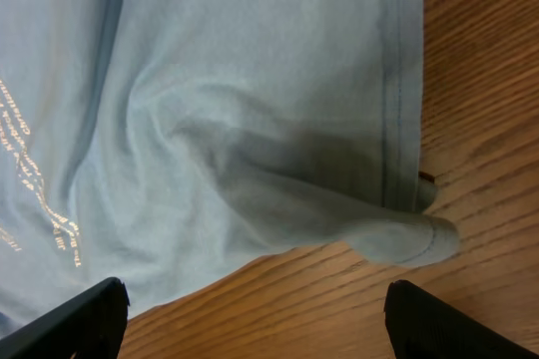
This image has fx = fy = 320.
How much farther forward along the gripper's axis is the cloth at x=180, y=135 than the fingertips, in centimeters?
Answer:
9.8cm.
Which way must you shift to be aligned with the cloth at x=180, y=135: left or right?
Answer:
Left.
